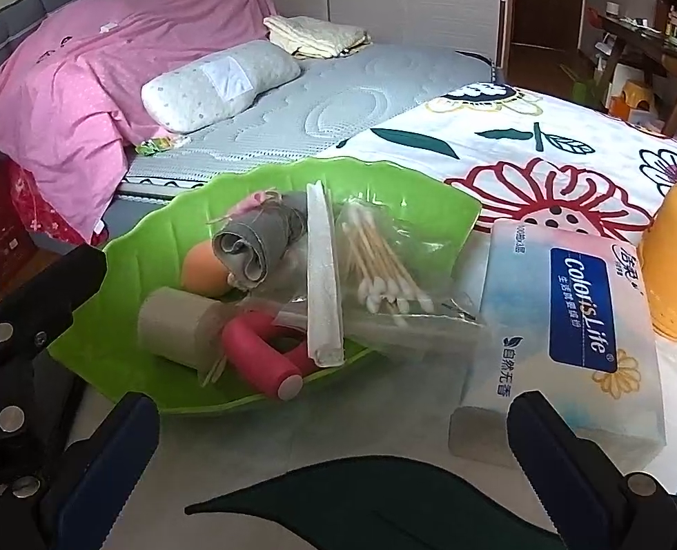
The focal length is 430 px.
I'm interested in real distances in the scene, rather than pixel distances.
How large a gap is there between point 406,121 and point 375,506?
0.399 metres

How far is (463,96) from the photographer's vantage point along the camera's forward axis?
1.695ft

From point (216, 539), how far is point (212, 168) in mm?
1067

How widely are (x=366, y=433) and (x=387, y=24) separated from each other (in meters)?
3.594

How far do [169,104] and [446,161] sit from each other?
1.136 meters

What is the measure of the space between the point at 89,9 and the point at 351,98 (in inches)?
45.42

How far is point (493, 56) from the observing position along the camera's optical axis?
9.691 feet

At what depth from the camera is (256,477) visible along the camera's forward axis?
0.564 ft

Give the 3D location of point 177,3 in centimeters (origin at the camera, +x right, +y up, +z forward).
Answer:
(-74.0, 124.3, 156.0)

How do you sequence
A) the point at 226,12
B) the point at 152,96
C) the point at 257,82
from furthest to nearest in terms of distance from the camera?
1. the point at 226,12
2. the point at 257,82
3. the point at 152,96

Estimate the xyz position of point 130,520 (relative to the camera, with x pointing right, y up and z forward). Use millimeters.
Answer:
(-95, -112, 153)

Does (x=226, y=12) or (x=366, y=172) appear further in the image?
(x=226, y=12)

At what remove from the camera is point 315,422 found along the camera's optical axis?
0.630 ft

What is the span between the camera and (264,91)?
154.3cm

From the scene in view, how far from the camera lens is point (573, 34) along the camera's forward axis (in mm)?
3936

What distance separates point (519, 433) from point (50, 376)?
246mm

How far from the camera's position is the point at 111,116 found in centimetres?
108.0

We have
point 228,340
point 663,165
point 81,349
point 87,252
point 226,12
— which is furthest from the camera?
point 226,12

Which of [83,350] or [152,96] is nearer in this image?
[83,350]

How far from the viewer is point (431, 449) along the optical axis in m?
0.177

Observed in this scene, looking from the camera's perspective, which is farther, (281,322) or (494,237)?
(494,237)

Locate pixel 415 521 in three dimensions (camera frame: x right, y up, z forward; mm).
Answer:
(32, -102, 153)

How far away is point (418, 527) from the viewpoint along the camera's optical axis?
0.151 metres
